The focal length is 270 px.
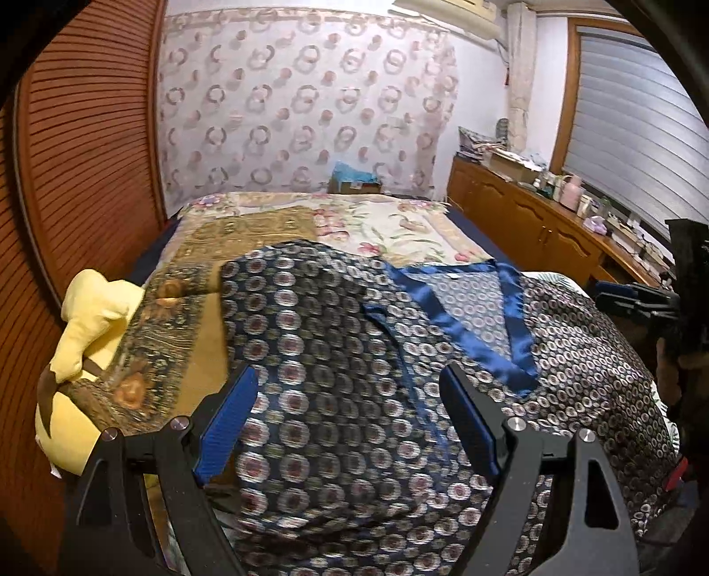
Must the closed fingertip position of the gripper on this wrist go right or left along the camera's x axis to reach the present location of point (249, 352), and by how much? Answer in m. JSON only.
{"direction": "left", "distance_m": 0.064}

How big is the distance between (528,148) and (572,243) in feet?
3.432

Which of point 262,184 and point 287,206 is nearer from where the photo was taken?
point 287,206

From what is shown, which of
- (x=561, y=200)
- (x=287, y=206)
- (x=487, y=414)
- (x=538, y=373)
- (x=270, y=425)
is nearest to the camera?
(x=487, y=414)

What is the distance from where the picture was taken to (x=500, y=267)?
39.7cm

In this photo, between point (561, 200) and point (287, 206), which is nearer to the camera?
point (287, 206)

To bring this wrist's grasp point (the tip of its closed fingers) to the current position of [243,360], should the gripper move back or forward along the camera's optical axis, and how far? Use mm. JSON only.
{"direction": "forward", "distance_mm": 34}

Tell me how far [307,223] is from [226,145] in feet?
5.976

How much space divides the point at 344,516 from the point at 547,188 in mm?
2129

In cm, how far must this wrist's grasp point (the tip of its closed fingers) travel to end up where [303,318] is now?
7.3

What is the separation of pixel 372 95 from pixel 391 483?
2.151 meters

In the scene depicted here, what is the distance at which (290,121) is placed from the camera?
5.251ft

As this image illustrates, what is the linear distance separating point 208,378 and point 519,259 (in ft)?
5.980

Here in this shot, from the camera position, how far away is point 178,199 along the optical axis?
5.656ft

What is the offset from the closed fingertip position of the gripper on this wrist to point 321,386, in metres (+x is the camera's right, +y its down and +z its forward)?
(-0.017, 0.022, 0.038)

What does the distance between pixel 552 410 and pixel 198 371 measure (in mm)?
323

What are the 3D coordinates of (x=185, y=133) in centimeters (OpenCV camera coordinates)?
(-116.0, -117.7, 143.9)

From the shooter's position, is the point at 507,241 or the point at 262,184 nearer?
the point at 507,241

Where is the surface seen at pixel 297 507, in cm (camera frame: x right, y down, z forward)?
(-2.7, 11.4, 11.4)

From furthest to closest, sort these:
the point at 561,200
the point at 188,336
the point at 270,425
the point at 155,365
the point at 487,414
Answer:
the point at 561,200 > the point at 188,336 > the point at 155,365 > the point at 270,425 > the point at 487,414

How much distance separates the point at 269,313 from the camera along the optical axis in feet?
0.614

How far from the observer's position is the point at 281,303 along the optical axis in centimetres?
19.3

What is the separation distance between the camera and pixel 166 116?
130.8 cm

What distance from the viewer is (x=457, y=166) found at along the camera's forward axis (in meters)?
1.999

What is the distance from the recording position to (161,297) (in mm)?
210

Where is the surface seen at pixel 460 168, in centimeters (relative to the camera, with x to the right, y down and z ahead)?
(94.0, -108.6, 196.7)

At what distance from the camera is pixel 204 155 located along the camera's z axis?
5.207 ft
